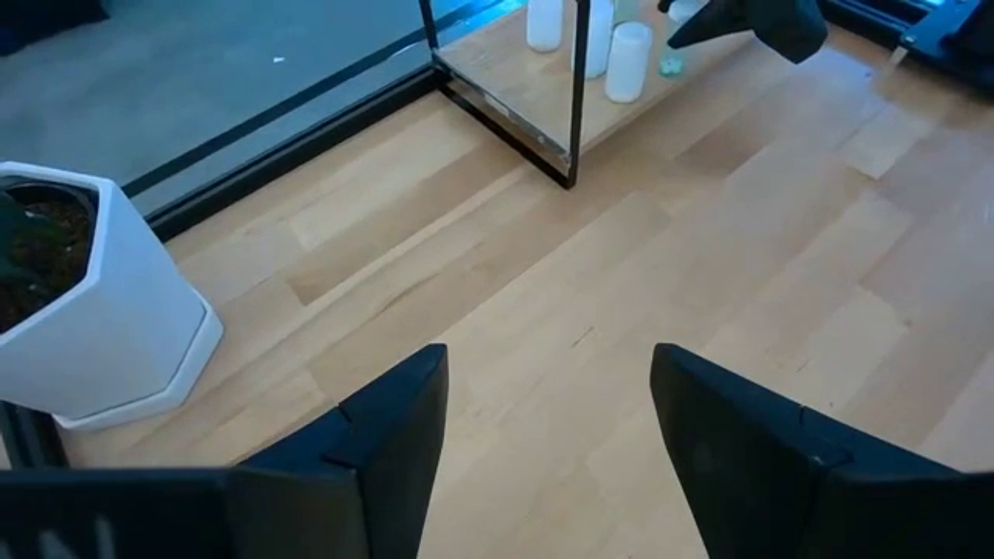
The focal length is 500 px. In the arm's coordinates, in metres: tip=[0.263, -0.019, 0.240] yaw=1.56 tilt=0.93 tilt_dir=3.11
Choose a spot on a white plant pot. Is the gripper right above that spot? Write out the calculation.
White plant pot: pixel (104, 357)
Where the gripper would land: (505, 531)
Gap right in the picture: about -0.249 m
Gap up in the picture: about 0.085 m
Picture right, in the arm's axes = (cos(yaw), sin(yaw)) = (cos(1.56), sin(1.56)) = (0.011, 1.000)
Picture up, in the arm's axes = (-sin(yaw), cos(yaw)) = (-1.000, 0.011)
Move = gap right * picture right + gap up * picture up = -0.249 * (0.011, 1.000) + 0.085 * (-1.000, 0.011) = (-0.088, -0.248) m
Goal = tip + move = (0.263, -0.019) + (-0.088, -0.248) = (0.175, -0.267) m
Distance to move = sqrt((-0.088)^2 + (-0.248)^2) = 0.263 m
Lined up (within 0.02 m)? 0.263 >= 0.02, so no
